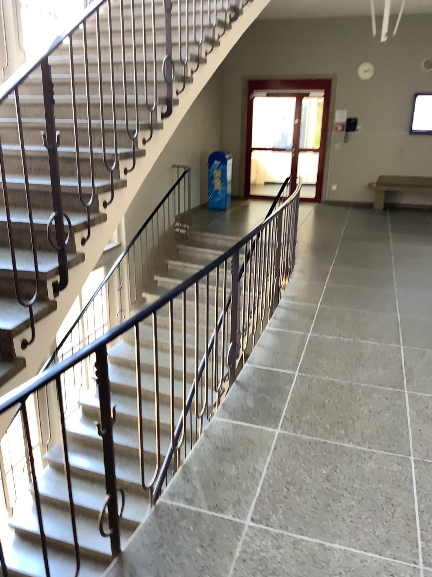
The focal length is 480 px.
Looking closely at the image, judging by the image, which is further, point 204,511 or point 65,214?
point 65,214

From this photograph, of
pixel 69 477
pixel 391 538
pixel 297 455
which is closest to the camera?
pixel 69 477

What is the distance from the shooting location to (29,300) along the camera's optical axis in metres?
2.06

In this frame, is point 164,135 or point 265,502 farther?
point 164,135

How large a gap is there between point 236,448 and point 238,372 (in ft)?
2.64

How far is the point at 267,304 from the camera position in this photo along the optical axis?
3.75 m

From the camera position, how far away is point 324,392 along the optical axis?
3016 mm

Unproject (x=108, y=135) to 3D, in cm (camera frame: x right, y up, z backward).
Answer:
(-69, 94, -308)

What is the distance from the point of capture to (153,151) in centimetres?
327

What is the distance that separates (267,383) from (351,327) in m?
1.22

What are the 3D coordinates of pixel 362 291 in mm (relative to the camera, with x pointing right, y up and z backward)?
(1504, -88, -4891)

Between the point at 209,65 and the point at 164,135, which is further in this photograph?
the point at 209,65

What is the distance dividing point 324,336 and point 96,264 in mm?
1973

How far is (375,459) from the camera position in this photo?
2406 millimetres

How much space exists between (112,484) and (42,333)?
0.80 meters

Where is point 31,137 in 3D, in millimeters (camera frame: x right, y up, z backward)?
(-1170, 921, -3051)

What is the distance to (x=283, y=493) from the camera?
2.19 metres

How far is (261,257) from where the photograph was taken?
3469mm

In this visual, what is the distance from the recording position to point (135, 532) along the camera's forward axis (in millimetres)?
1954

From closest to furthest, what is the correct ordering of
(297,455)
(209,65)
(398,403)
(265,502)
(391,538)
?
1. (391,538)
2. (265,502)
3. (297,455)
4. (398,403)
5. (209,65)

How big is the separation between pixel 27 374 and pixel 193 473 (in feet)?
3.00

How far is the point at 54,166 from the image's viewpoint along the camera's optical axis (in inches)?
81.7

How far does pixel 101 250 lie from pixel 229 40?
9.02ft
